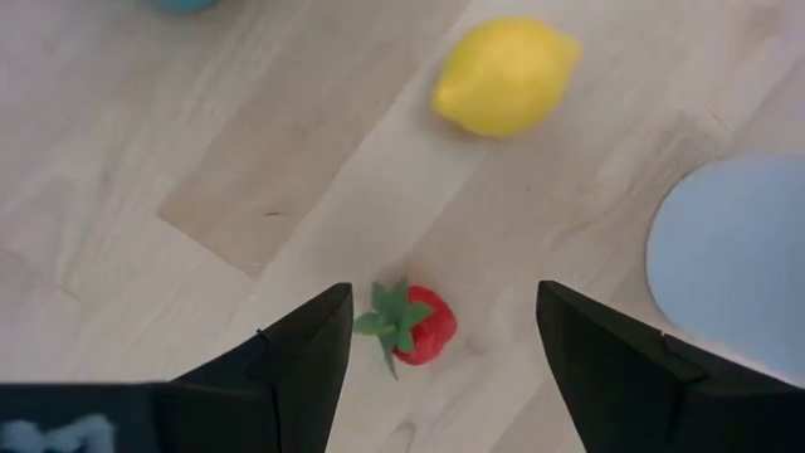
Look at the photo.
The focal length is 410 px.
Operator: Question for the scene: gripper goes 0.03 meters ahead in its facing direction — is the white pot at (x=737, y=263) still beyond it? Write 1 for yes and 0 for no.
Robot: 1
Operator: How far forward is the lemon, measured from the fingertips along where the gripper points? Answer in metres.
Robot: 0.058 meters
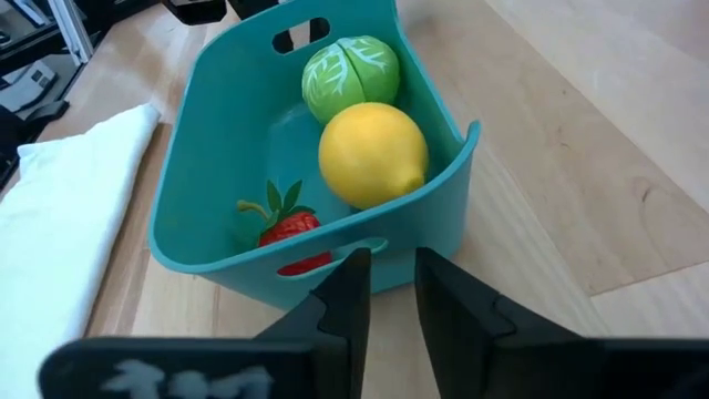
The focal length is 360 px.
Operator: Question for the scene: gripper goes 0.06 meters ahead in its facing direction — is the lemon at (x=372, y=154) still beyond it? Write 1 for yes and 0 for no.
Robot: 0
